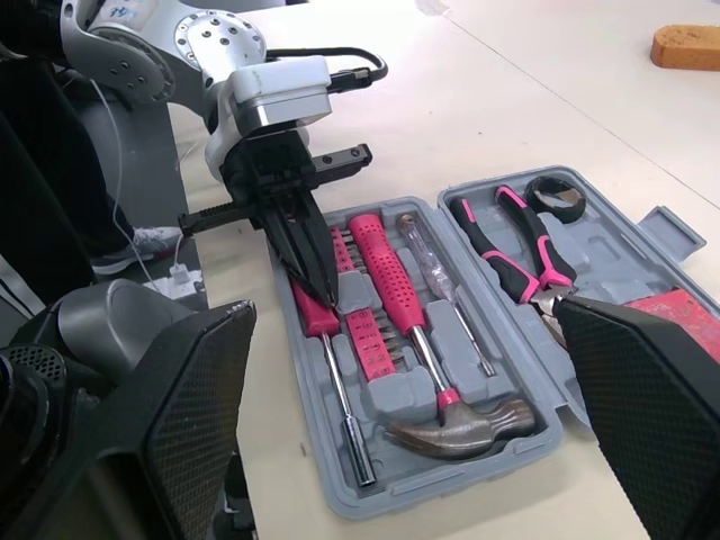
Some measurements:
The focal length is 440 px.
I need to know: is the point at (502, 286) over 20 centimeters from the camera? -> yes
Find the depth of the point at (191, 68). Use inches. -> Estimated at 10.7 inches.
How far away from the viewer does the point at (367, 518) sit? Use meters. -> It's about 0.205 meters away.
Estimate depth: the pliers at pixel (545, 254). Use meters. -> I'd estimate 0.288 meters.
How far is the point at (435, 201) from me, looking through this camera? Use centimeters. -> 36.2 centimeters, roughly.
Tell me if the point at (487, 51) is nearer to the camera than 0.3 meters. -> no
